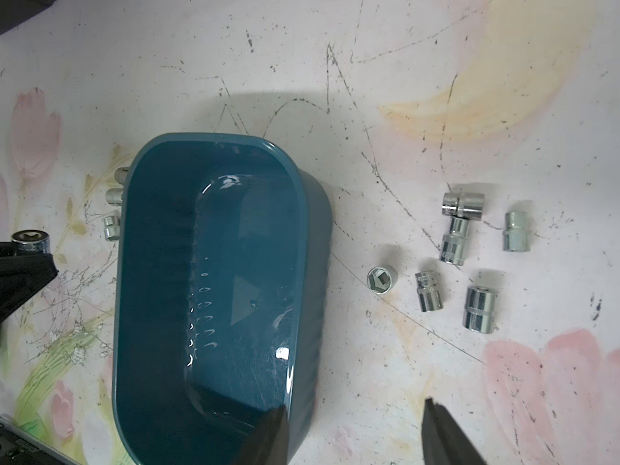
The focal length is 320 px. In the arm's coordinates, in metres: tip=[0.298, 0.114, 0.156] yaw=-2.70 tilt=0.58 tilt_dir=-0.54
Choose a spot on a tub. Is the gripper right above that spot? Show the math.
Tub: at (248, 298)
Going straight down, the gripper lands at: (421, 321)
Error right in the picture ~ -0.153 m
Error up in the picture ~ 0.007 m
Picture right, in the arm's axes = (cos(yaw), sin(yaw)) = (cos(-2.70), sin(-2.70)) = (-0.904, -0.427)
Picture up, in the arm's axes = (-sin(yaw), cos(yaw)) = (0.427, -0.904)
Move = error right * picture right + error up * picture up = -0.153 * (-0.904, -0.427) + 0.007 * (0.427, -0.904) = (0.141, 0.059) m
Target = tip + move = (0.298, 0.114) + (0.141, 0.059) = (0.439, 0.173) m
Distance to move = sqrt(0.141**2 + 0.059**2) = 0.153 m
Lined up (within 0.02 m)? 0.153 >= 0.02, so no
